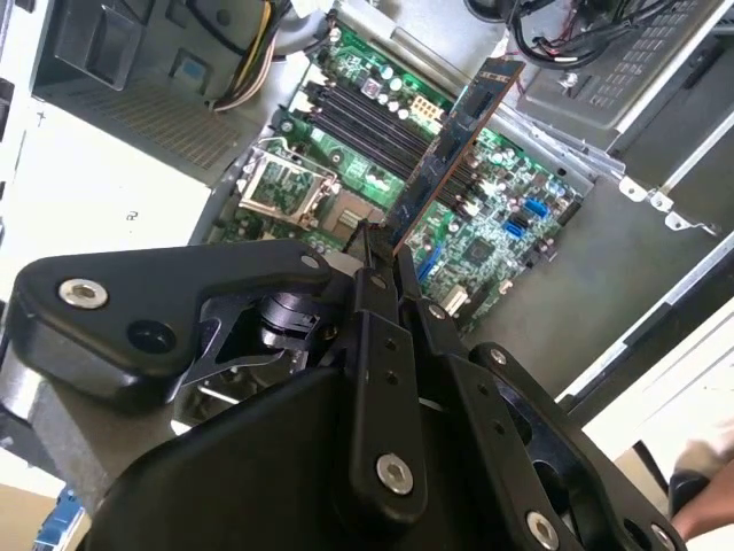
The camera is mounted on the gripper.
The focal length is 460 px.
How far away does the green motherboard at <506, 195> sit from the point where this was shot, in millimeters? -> 372
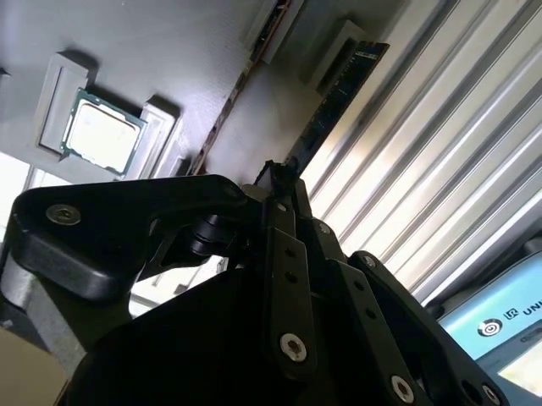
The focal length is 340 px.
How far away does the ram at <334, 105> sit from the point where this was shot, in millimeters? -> 143
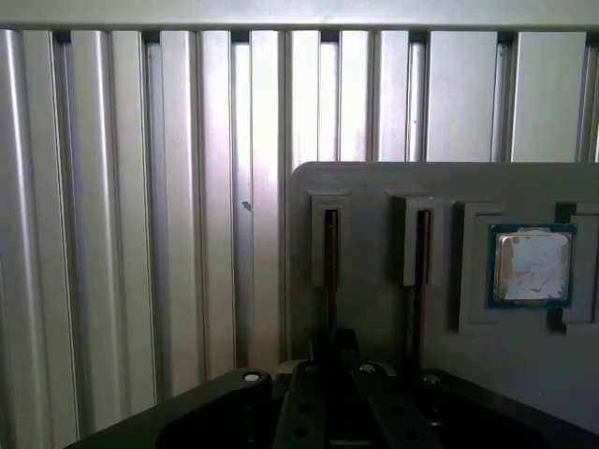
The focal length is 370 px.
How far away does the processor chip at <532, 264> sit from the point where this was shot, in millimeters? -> 154
